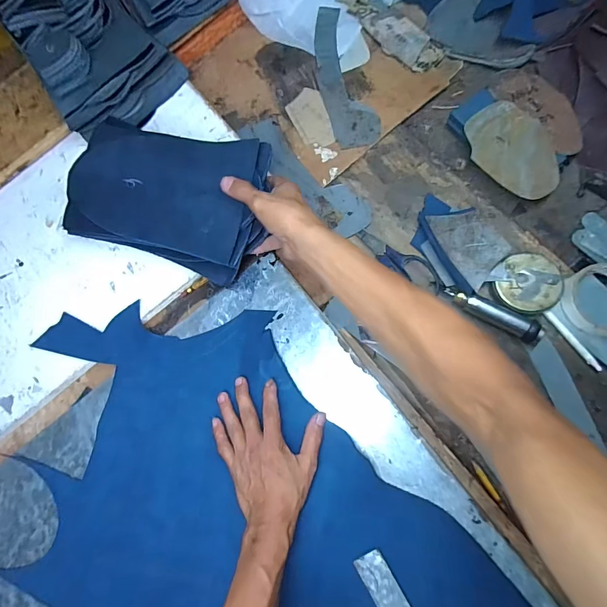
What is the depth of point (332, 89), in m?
0.57
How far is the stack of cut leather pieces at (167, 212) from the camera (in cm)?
48.2
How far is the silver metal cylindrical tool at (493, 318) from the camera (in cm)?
45.6
